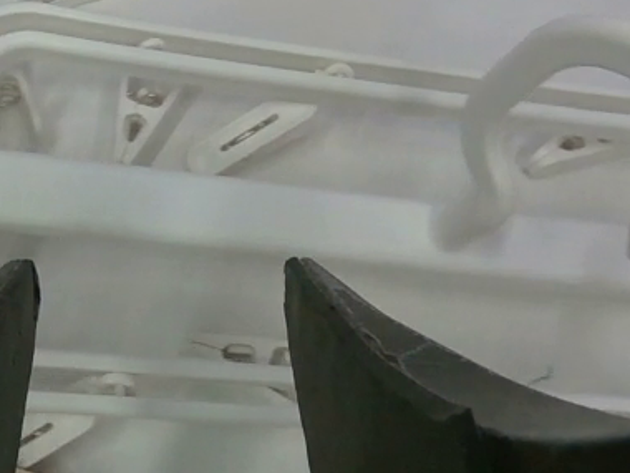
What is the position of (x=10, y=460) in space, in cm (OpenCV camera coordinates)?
(-5.1, 3.8, 11.6)

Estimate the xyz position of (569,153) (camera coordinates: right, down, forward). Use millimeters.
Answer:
(104, -36, 328)

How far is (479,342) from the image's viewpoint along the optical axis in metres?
0.289

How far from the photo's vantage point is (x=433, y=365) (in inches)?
3.71

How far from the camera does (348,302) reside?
11.8 centimetres

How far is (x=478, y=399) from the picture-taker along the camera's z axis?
0.083 meters

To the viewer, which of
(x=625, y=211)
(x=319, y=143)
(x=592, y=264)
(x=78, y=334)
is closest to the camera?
(x=78, y=334)

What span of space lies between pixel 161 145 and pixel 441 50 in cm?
13.4

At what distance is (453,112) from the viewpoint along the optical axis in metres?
0.287

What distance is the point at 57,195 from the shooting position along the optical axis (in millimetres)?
215

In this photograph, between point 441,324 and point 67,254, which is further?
point 441,324

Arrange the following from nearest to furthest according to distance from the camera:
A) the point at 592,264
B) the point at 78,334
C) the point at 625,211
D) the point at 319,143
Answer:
1. the point at 78,334
2. the point at 592,264
3. the point at 319,143
4. the point at 625,211

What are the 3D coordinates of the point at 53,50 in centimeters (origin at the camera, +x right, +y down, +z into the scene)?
(-9.1, -6.5, 23.5)

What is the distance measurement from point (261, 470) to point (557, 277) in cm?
12.2

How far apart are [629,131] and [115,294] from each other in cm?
22.0

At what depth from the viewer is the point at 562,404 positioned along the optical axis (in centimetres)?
8.5

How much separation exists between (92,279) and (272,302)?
6.8 cm

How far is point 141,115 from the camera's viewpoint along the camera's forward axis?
27.1cm

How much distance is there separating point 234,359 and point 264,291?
2.8 cm

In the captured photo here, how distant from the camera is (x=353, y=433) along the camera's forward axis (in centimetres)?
9.8

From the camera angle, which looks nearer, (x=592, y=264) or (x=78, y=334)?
(x=78, y=334)

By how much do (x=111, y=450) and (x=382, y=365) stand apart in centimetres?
17.4

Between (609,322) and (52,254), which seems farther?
(609,322)
